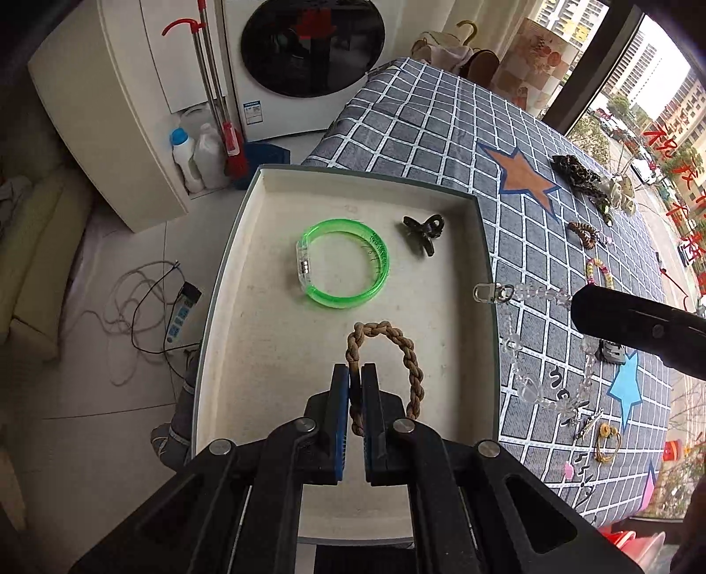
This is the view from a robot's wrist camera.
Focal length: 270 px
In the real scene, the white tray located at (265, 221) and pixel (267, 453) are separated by 21.5 centimeters, point to point.
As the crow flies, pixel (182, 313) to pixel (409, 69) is 87.1 centimeters.
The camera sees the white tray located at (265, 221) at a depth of 23.5 centimeters.
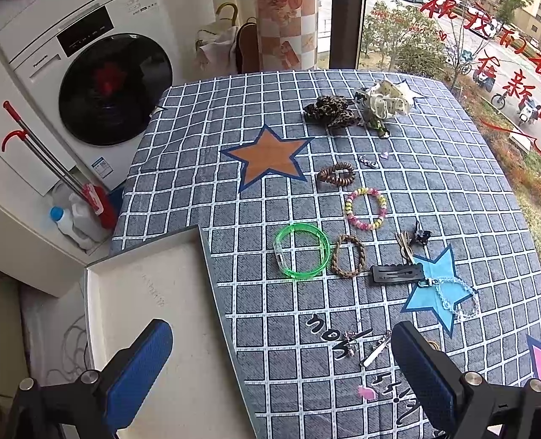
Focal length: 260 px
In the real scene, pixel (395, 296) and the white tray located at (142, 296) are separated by 35.4 centimeters, point to point.
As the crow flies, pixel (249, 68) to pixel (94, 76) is 59.5 centimeters.
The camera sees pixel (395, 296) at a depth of 30.7 centimeters.
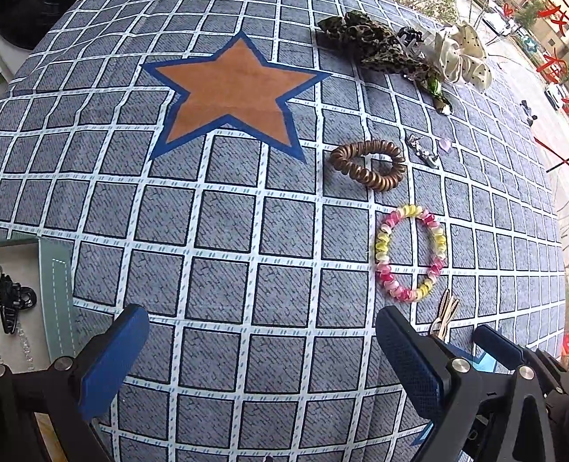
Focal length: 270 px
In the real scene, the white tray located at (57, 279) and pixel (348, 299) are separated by 18.1 centimeters, point to point.
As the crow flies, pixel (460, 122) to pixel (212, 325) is 32.0 centimeters.
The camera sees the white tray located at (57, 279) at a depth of 11.6 centimeters.
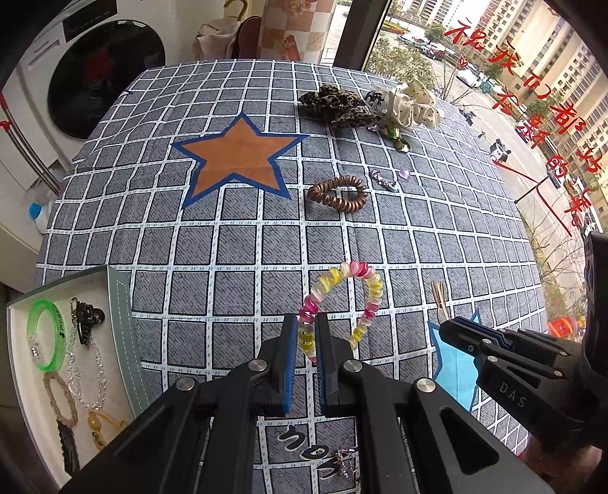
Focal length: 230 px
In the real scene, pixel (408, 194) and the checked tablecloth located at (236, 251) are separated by 20.3 centimeters, point to point.
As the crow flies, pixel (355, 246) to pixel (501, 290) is 22.8 centimeters.
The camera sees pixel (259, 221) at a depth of 21.0 centimeters.
